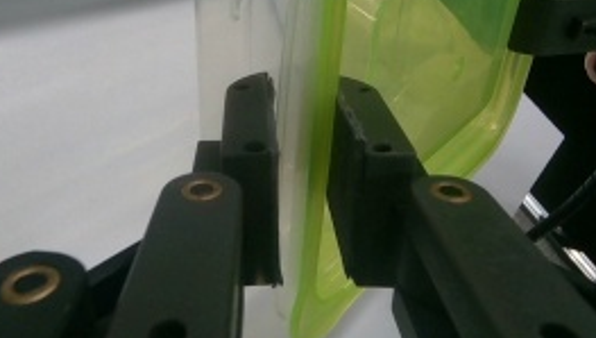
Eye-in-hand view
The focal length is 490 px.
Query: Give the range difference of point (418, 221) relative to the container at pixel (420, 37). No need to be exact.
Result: -11 cm
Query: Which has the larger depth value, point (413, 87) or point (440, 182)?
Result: Point (413, 87)
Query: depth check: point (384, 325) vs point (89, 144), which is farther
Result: Point (384, 325)
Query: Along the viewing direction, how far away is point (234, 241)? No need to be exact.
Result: 7 cm
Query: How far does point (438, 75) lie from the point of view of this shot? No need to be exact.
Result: 20 cm
